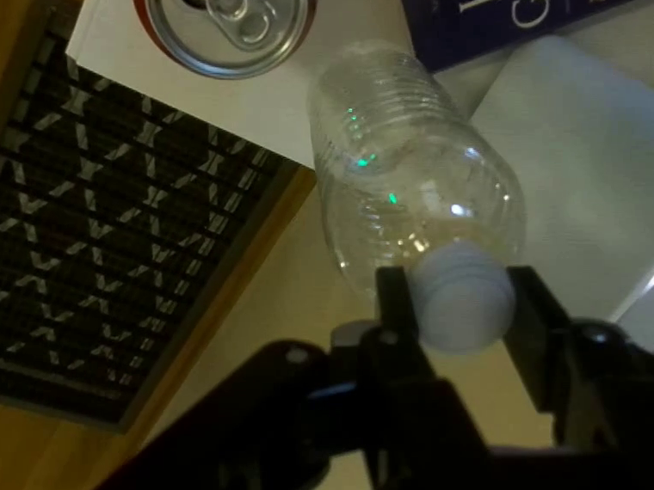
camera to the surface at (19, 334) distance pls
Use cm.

127.2cm

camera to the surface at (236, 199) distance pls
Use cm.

120.7cm

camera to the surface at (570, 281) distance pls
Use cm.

25.9cm

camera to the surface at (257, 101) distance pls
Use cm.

36.0cm

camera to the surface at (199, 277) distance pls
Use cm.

129.0cm

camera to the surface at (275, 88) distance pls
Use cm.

35.7cm

